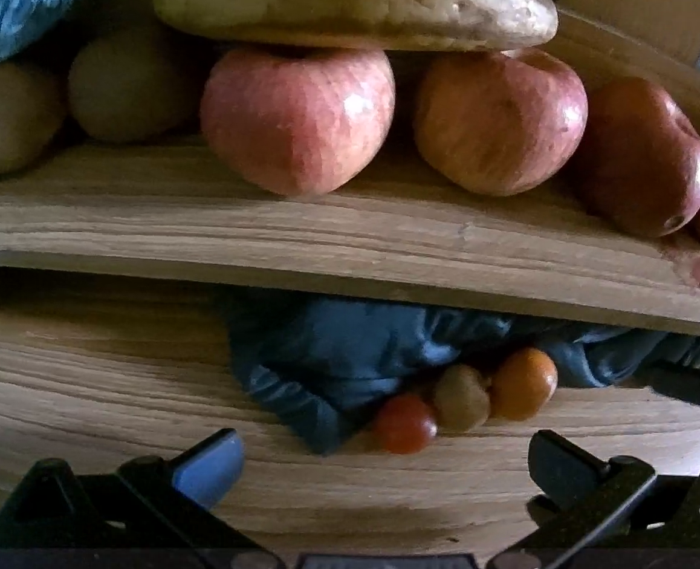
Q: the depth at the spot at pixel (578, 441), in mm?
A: 185 mm
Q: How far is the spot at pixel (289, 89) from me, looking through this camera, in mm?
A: 115 mm
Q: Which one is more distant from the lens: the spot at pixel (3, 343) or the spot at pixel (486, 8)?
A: the spot at pixel (3, 343)
